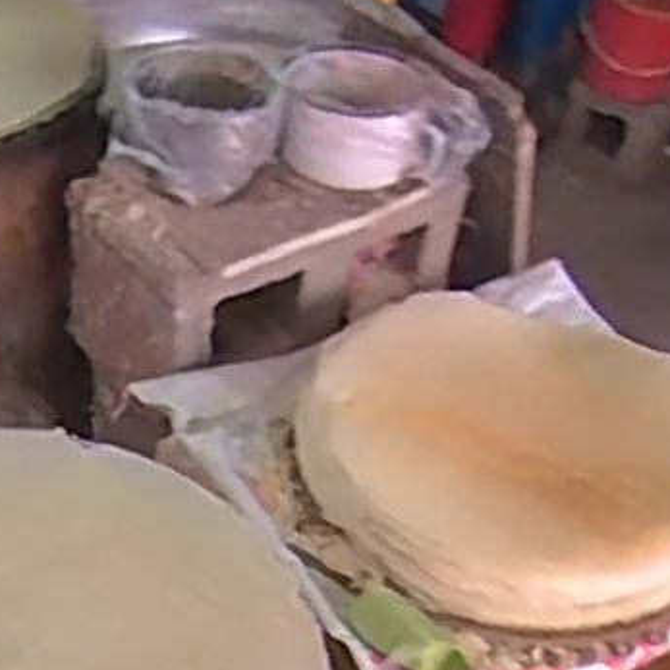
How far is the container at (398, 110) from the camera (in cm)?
118.8
